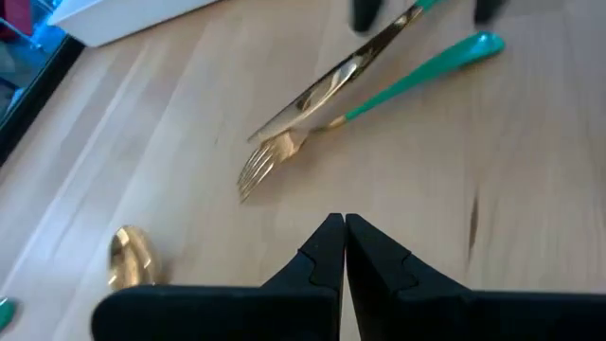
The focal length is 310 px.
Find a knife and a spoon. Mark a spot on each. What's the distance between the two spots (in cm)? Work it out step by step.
Knife: at (331, 84), depth ~ 17.7 cm
Spoon: at (128, 258), depth ~ 18.3 cm
Difference in the image plane ~ 15.9 cm
Depth difference = 18.3 - 17.7 = 0.6 cm
Total distance = sqrt(difference in the image plane**2 + depth difference**2) = sqrt(15.9**2 + 0.6**2) = 15.9 cm
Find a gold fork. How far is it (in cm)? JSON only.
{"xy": [259, 163], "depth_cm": 19.6}
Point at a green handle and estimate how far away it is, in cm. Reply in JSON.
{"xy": [426, 70], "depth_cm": 17.4}
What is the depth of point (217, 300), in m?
0.035
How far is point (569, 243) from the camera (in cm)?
11.8
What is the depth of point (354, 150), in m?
0.176
